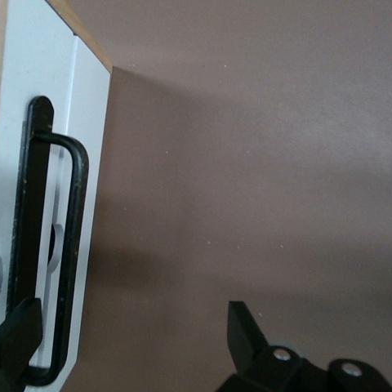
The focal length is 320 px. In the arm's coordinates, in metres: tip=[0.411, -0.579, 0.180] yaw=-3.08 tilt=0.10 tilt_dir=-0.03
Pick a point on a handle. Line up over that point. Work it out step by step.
Handle: pixel (77, 229)
Spot straight below the gripper: (162, 242)
Gap right in the image ≈ -0.043 m
Gap up in the image ≈ 0.040 m
Image right, in the arm's axes = (cos(yaw), sin(yaw)) = (cos(-3.08), sin(-3.08)) = (-0.998, -0.062)
Image up, in the arm's axes = (-sin(yaw), cos(yaw)) = (0.062, -0.998)
Move = gap right · image right + gap up · image up = -0.043 · (-0.998, -0.062) + 0.040 · (0.062, -0.998) = (0.045, -0.037) m
New position = tip + move = (0.411, -0.579) + (0.045, -0.037) = (0.456, -0.616) m
Distance to move = √(0.045² + (-0.037)²) = 0.058 m
Lined up to begin with (within 0.02 m)? 0.058 ≥ 0.02, so no
